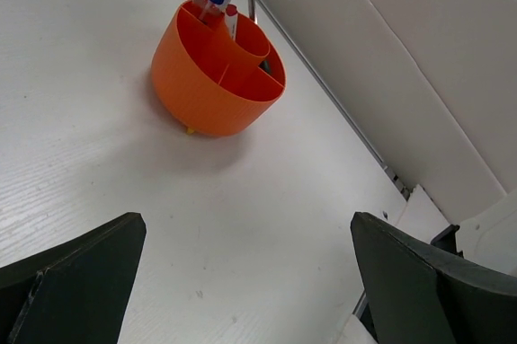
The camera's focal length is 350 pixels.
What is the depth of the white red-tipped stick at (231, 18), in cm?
39.1
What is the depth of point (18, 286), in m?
0.07
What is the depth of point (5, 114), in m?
0.31
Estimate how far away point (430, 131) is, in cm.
68.2
